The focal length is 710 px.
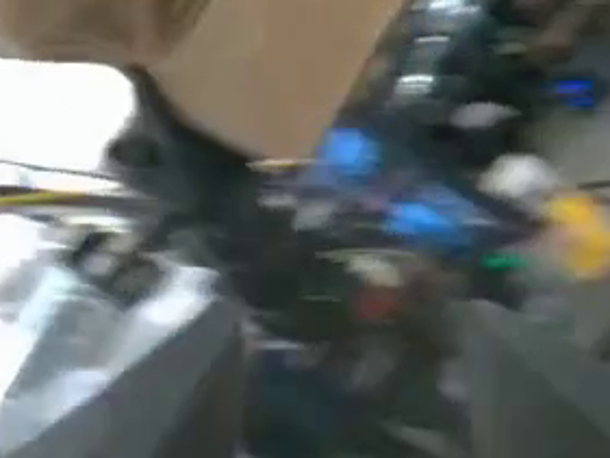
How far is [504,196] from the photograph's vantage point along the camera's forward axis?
98.5 centimetres

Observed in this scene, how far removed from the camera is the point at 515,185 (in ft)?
3.661

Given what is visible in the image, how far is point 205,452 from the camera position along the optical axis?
75 millimetres

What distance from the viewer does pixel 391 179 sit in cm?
115.6

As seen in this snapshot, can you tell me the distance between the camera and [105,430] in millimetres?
65

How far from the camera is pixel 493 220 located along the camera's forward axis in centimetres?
105.2

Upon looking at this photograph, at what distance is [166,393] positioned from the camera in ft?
0.239

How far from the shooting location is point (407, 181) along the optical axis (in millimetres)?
1129

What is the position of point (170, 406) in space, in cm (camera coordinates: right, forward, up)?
(-1.3, 7.0, -1.8)

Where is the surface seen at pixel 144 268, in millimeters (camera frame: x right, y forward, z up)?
(-84, 368, -20)

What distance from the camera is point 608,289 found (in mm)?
1070
